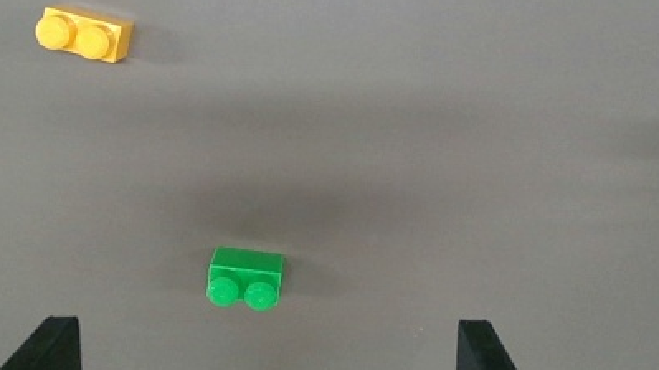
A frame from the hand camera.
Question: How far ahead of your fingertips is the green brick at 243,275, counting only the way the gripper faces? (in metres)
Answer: 0.38 m.

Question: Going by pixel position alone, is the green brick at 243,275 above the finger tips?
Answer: Yes.

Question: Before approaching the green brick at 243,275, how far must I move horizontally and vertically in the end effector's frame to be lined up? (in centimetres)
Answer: 5 cm to the left, then 13 cm down.

